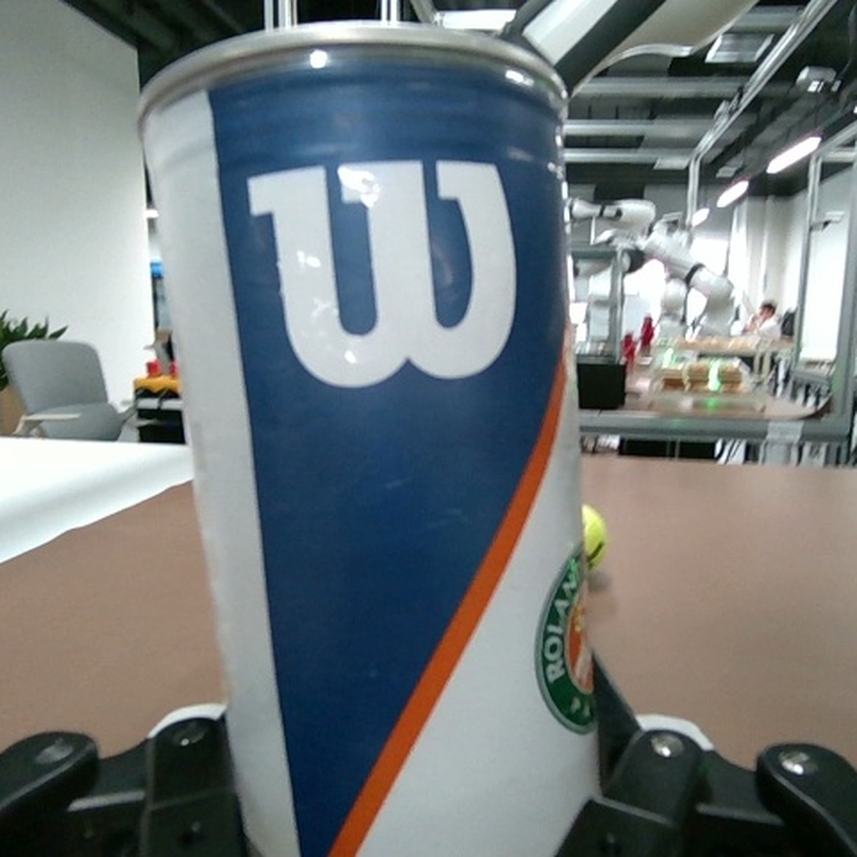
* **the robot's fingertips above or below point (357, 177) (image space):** below
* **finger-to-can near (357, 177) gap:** 4.8 inches
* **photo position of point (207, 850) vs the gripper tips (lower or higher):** lower
